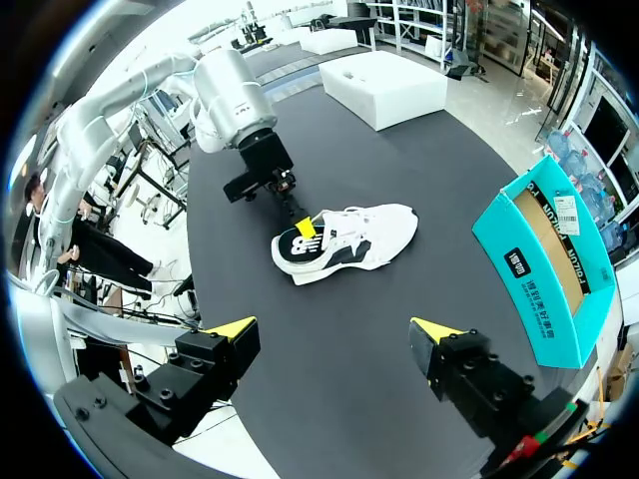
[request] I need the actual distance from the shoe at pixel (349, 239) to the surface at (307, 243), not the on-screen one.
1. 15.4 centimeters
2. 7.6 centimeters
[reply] 2
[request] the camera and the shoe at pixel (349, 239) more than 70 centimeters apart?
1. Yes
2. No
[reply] 2
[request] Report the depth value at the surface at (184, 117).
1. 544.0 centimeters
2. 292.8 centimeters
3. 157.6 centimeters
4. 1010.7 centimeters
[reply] 3
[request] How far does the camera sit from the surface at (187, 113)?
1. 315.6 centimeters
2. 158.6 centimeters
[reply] 2
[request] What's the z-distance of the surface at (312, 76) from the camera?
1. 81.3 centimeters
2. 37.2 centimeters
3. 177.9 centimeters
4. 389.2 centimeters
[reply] 1
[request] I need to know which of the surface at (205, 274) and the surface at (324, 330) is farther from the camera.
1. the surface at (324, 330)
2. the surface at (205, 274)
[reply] 2
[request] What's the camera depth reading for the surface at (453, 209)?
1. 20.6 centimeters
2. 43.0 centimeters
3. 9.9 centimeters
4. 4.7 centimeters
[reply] 2
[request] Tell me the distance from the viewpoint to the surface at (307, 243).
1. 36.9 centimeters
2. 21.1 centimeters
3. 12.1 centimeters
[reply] 1
